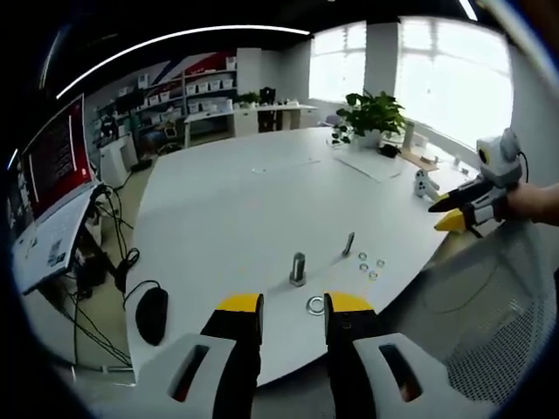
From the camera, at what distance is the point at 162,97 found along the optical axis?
11.535ft

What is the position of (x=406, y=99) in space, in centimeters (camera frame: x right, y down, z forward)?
(169.9, -167.2, 195.4)

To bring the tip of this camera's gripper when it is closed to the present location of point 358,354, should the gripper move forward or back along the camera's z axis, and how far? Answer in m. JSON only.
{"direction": "back", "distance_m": 0.075}

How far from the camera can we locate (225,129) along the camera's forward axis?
4559 millimetres

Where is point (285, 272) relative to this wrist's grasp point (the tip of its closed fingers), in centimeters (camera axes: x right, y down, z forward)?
(-0.9, 6.2, 20.7)

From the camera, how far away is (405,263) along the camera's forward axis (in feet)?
1.118

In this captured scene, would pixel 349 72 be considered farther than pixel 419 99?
Yes

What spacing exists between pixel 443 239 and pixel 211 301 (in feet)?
1.938

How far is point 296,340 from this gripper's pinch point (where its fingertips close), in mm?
176

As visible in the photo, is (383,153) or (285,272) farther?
(383,153)

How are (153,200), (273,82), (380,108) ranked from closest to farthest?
(153,200) → (380,108) → (273,82)

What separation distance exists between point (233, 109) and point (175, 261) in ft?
11.250

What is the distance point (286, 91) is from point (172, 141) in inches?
133.15

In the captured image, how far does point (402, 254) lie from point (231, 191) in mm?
509

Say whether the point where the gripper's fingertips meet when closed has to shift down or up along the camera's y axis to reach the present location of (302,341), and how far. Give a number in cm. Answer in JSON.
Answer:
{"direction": "down", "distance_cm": 14.3}

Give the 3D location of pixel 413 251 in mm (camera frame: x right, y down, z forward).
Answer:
(292, 95, 366)

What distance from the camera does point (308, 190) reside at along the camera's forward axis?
56.7cm

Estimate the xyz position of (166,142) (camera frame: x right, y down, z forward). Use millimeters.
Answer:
(-3051, -1693, 3512)

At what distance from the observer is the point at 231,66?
3912 millimetres

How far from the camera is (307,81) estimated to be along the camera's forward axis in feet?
12.072

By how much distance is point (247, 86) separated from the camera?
4386 millimetres

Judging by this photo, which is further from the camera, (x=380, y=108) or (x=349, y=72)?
(x=349, y=72)

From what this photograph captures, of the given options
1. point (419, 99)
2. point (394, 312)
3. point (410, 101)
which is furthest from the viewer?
point (410, 101)

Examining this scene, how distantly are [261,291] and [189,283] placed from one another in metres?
0.144

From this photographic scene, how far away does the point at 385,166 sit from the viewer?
2.551 feet

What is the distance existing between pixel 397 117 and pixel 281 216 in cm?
92.3

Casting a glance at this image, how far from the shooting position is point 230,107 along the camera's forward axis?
2791 mm
